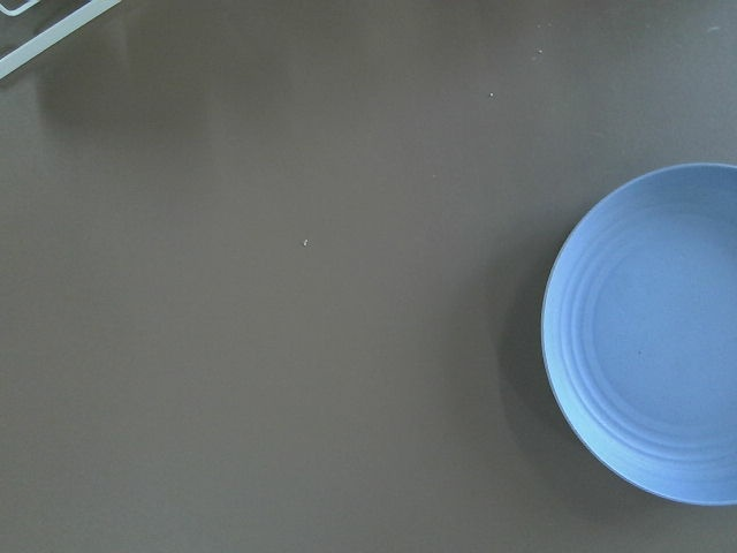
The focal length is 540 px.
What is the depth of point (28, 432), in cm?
37.5
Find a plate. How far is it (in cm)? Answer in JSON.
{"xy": [656, 335], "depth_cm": 37.9}
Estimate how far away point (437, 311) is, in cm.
38.1
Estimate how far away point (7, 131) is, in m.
0.389
